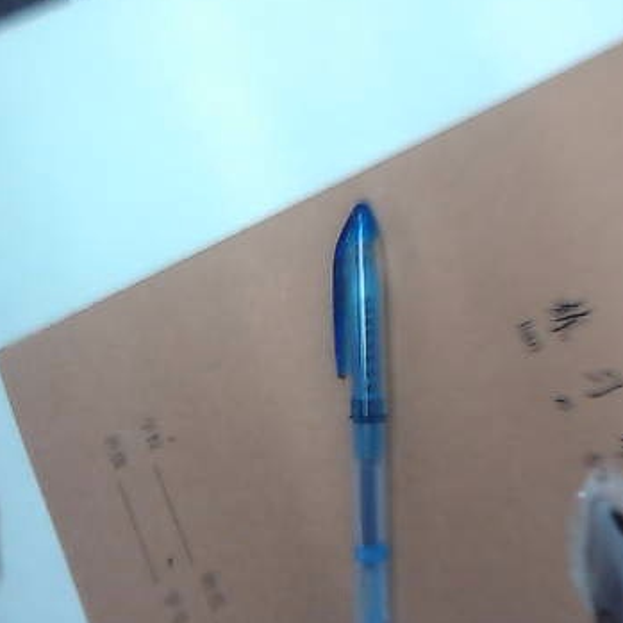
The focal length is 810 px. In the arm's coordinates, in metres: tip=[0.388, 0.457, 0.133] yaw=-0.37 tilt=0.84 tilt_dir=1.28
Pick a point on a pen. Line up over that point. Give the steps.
Pen: pixel (357, 277)
Going straight down, the gripper lands at: (367, 470)
Gap right in the image ≈ -0.003 m
Gap up in the image ≈ 0.059 m
Image right, in the arm's axes = (cos(yaw), sin(yaw)) = (cos(-0.37), sin(-0.37)) = (0.932, -0.362)
Image up, in the arm's axes = (-sin(yaw), cos(yaw)) = (0.362, 0.932)
Move = gap right * image right + gap up * image up = -0.003 * (0.932, -0.362) + 0.059 * (0.362, 0.932) = (0.019, 0.056) m
Target = tip + move = (0.388, 0.457) + (0.019, 0.056) = (0.407, 0.513) m
Distance to move = sqrt(0.019^2 + 0.056^2) = 0.059 m
Lined up before the move (within 0.02 m)? 0.059 >= 0.02, so no
